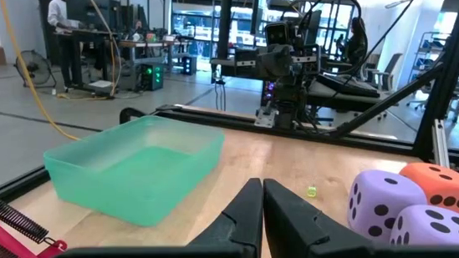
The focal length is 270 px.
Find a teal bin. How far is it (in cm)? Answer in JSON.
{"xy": [128, 171], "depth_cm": 48.0}
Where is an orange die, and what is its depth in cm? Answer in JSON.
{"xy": [449, 190], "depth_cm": 36.0}
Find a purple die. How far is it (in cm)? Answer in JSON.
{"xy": [430, 225], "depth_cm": 27.8}
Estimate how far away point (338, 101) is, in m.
1.081
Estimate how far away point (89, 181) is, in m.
0.346
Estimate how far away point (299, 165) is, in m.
0.569
